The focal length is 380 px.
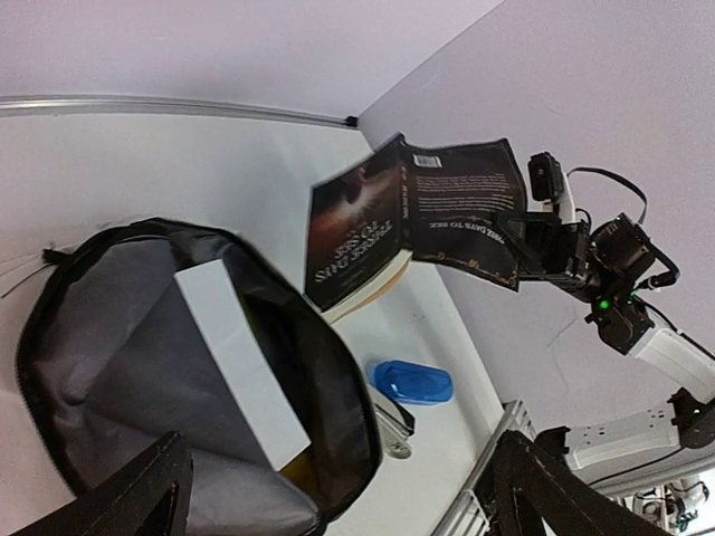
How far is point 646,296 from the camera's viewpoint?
562 mm

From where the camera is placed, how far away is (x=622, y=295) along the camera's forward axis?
0.370 meters

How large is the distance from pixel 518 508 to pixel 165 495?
0.091 metres

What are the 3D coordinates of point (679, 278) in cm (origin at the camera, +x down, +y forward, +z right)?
(3.2, 51.7, 61.3)

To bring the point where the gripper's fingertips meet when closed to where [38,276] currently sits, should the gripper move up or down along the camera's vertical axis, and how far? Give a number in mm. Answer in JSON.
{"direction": "up", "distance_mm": 42}

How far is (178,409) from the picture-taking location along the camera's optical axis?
0.203m

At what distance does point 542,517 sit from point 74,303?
21.1 cm

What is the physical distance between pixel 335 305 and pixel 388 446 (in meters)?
0.246

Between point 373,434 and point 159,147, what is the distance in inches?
16.43

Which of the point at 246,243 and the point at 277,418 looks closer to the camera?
the point at 277,418

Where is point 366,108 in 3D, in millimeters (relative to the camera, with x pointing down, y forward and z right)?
(-355, 840, 44)

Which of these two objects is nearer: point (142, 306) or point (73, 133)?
point (142, 306)

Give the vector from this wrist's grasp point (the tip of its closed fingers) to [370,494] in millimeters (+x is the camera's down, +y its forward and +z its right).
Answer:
(241, 323, 28)

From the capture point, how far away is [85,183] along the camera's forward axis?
34.0 centimetres

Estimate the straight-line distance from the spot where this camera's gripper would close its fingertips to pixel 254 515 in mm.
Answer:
142

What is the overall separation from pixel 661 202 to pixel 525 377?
0.457 metres

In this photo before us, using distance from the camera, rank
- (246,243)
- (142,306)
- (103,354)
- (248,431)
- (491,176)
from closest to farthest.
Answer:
(103,354) < (142,306) < (248,431) < (246,243) < (491,176)

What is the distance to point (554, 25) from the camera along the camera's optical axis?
559 mm

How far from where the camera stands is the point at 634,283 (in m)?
0.361

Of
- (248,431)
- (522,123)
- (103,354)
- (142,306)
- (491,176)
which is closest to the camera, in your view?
(103,354)

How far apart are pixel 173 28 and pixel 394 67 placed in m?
0.472

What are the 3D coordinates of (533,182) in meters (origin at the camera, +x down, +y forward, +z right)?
(-0.090, 0.397, 0.213)

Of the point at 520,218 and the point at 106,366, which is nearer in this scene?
the point at 106,366

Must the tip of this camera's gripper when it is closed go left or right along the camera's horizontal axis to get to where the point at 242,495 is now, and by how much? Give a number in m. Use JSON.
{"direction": "left", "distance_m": 0.060}

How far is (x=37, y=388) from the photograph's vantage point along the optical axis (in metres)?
0.128

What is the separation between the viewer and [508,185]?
375 mm

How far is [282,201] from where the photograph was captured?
547 mm
